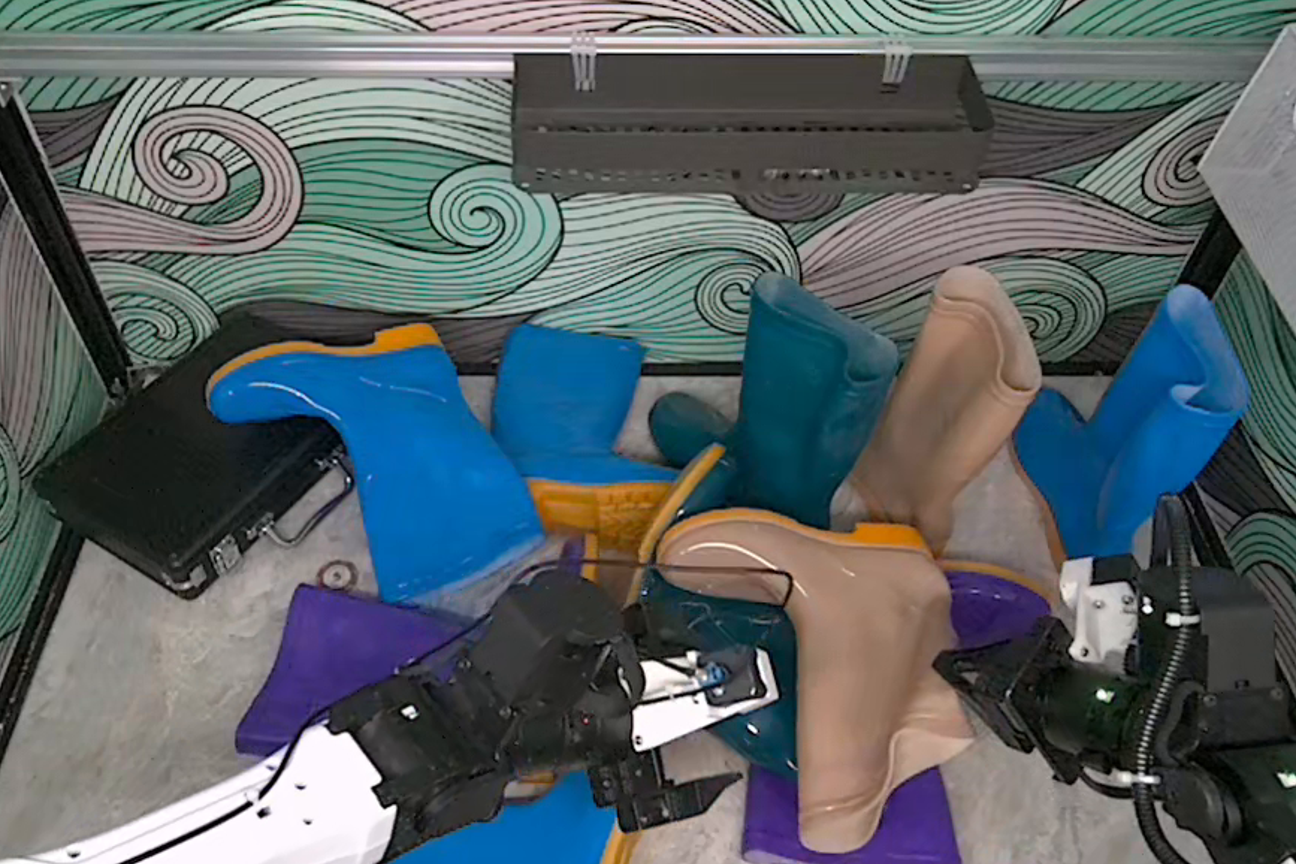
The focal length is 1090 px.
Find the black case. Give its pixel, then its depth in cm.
(187, 491), 108.1 cm
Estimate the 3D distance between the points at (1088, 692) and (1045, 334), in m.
0.703
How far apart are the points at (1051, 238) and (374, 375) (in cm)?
72.6
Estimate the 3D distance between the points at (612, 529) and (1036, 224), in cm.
55.4
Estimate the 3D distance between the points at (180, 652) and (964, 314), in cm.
76.5
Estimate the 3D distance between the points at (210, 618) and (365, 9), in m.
0.571
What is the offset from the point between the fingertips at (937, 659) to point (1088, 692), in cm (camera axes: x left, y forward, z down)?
-5.0, -12.4, -0.3
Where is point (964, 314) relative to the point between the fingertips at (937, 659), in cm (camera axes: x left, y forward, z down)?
-7.1, 14.7, -26.6
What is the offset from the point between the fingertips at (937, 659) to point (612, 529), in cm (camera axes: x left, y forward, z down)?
22.5, 27.9, -7.5
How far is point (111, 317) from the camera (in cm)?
121.6
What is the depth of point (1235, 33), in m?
0.972
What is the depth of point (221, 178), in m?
1.096
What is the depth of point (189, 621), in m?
1.031
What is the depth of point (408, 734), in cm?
56.4
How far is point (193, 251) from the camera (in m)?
1.165
